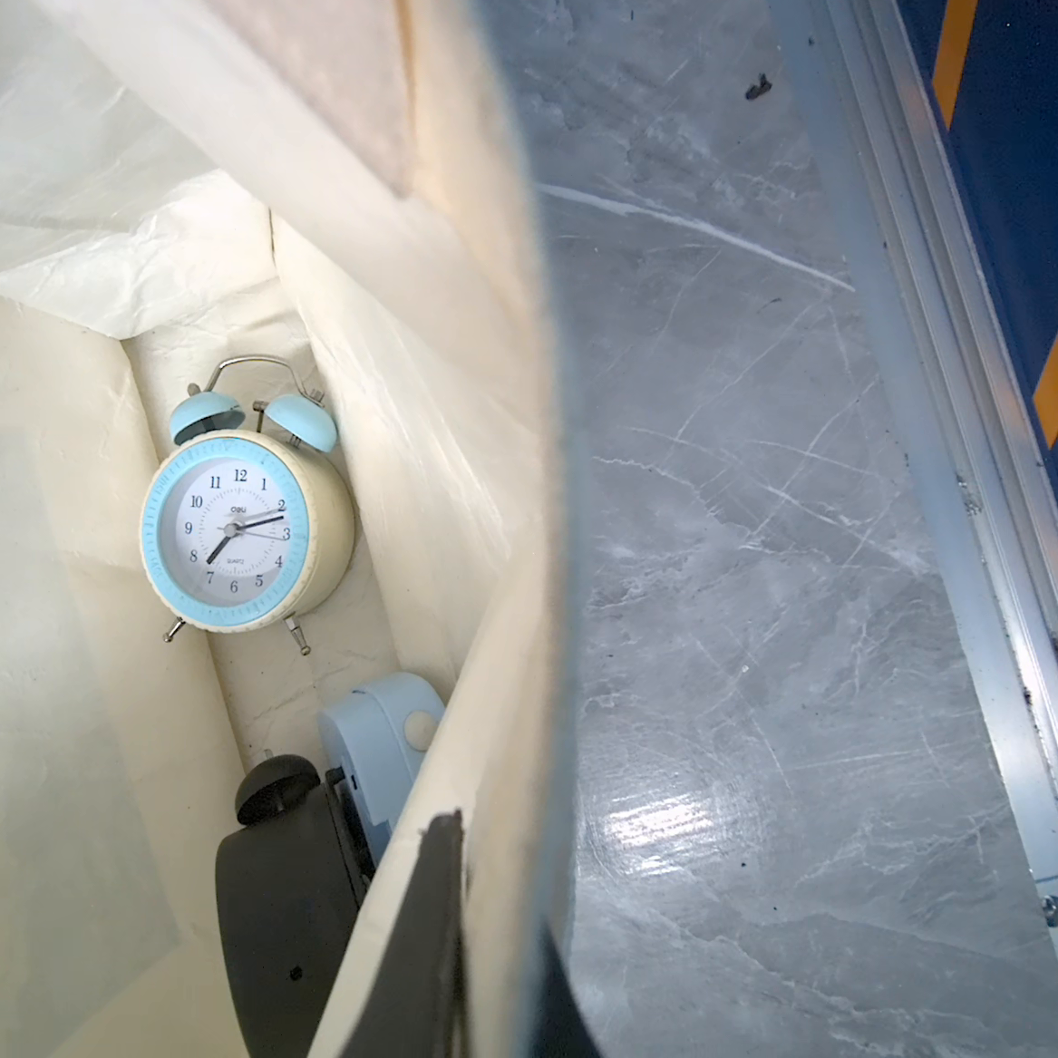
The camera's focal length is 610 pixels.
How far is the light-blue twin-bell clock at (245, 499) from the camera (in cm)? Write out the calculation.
Physical size ≈ 9.1 cm
Opposite edges: (149, 489), (353, 512)
Size in the image = √((353 − 149)² + (512 − 489)²) = 205 px
Distance from the camera = focal length × physical size ÷ size in the image = 610 × 9.1 ÷ 205 = 27.1 cm
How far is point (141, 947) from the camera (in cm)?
26.7
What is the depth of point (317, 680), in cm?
31.4
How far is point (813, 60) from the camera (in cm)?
31.3
